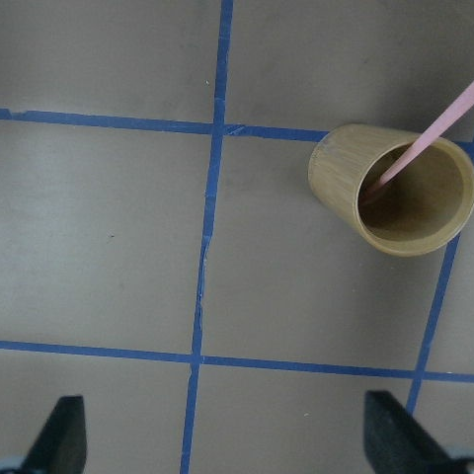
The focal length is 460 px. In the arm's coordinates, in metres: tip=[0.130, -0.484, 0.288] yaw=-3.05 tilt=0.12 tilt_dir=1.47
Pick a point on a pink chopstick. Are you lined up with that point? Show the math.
Pink chopstick: pixel (456, 109)
Going straight down, the gripper lands at: (207, 227)
Gap right in the image ≈ 0.132 m
Gap up in the image ≈ 0.101 m
Image right, in the arm's axes = (cos(yaw), sin(yaw)) = (cos(-3.05), sin(-3.05)) = (-0.996, -0.091)
Image up, in the arm's axes = (-sin(yaw), cos(yaw)) = (0.091, -0.996)
Move = gap right · image right + gap up · image up = 0.132 · (-0.996, -0.091) + 0.101 · (0.091, -0.996) = (-0.122, -0.113) m
New position = tip + move = (0.130, -0.484) + (-0.122, -0.113) = (0.008, -0.597) m
Length of the move = √((-0.122)² + (-0.113)²) = 0.166 m
Lined up (within 0.02 m)? 0.166 ≥ 0.02, so no
